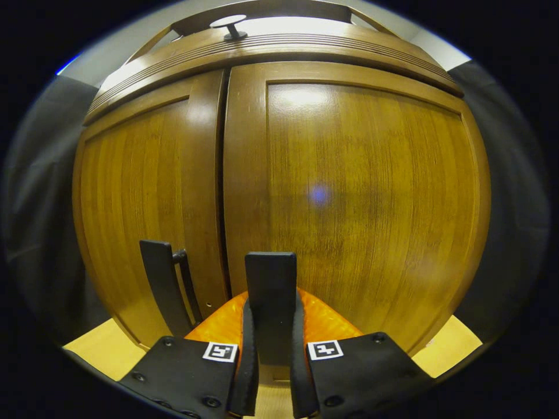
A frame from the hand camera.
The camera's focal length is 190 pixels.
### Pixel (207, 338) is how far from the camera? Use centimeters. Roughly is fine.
It's roughly 7 centimeters from the lens.

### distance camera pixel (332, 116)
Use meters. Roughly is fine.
Roughly 0.12 meters.

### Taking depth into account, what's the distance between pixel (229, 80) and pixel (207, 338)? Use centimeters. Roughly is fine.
Around 22 centimeters, point to point.

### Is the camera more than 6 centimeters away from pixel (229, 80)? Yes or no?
yes

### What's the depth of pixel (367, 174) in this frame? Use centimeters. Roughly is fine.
Pixel (367, 174) sits about 13 centimeters away.

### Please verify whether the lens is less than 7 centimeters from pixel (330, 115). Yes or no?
no

